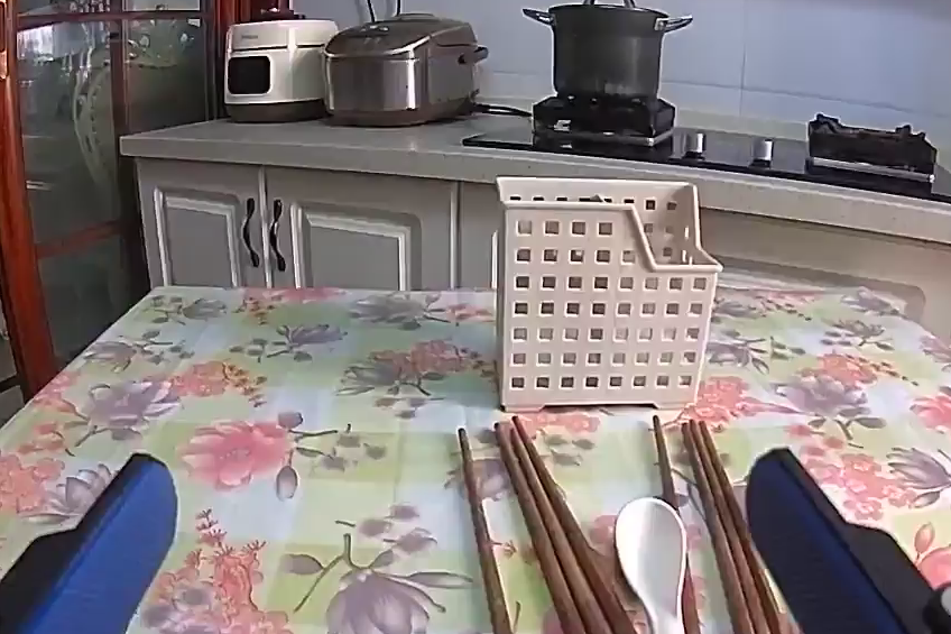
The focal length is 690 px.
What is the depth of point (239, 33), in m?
1.382
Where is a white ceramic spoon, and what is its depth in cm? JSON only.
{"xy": [647, 533], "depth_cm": 32.2}
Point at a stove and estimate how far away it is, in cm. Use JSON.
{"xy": [897, 163], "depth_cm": 91.0}
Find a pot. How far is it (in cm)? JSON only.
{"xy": [605, 46], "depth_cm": 107.0}
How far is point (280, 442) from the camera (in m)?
0.425
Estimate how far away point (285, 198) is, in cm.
117.7
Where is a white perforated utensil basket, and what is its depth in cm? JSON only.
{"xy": [605, 300], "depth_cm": 44.1}
